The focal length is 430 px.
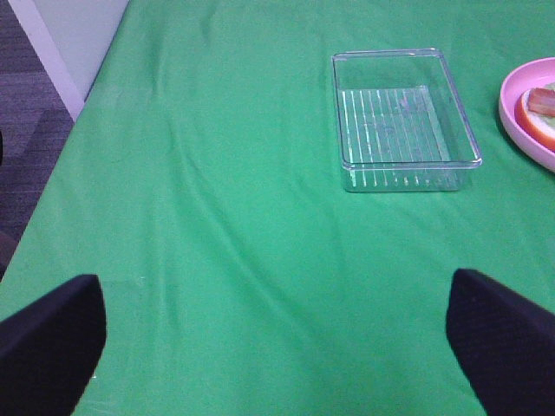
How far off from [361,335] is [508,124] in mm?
296

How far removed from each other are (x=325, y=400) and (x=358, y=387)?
0.090 feet

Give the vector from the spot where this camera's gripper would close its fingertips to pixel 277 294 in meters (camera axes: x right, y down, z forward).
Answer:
(0.002, 0.062, 0.261)

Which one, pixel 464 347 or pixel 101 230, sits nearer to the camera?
pixel 464 347

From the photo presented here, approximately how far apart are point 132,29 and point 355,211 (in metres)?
0.48

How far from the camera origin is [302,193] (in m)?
0.45

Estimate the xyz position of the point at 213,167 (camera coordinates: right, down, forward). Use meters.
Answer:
(-0.070, -0.024, 0.484)

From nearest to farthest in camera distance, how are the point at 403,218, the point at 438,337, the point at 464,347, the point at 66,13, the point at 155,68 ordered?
the point at 464,347, the point at 438,337, the point at 403,218, the point at 66,13, the point at 155,68

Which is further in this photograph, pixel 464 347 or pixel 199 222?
pixel 199 222

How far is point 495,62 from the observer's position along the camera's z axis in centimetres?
58.5

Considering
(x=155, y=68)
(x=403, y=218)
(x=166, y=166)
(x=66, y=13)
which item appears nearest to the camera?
(x=403, y=218)

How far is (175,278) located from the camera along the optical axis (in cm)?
39.6

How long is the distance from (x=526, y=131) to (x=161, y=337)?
17.06 inches

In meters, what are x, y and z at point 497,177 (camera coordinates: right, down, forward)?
(0.235, -0.013, 0.458)

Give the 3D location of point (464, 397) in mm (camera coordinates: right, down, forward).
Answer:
(142, 157, 325)

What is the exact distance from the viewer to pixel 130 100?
1.862ft

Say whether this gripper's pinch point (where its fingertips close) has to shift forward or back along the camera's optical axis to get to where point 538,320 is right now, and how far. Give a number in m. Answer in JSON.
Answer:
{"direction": "back", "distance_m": 0.032}

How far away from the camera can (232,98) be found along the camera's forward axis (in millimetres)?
562

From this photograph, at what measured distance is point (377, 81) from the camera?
0.56 meters

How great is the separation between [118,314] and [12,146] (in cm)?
158.4

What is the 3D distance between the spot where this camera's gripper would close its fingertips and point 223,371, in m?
0.25

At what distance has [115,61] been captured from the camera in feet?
2.06

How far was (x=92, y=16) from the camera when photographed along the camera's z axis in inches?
24.19

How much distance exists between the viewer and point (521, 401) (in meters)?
0.09

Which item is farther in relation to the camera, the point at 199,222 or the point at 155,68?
the point at 155,68

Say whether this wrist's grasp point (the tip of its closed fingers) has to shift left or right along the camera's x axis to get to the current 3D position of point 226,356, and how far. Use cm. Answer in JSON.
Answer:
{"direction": "left", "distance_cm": 4.0}

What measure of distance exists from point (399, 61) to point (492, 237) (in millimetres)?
248
